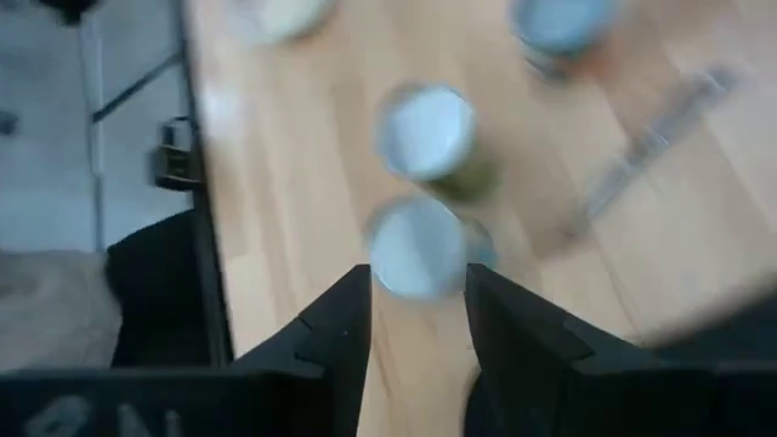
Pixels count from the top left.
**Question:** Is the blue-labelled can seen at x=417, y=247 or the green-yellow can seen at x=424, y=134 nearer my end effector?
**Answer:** The blue-labelled can.

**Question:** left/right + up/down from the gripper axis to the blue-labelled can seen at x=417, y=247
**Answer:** 10 mm to the right, then 49 mm down.

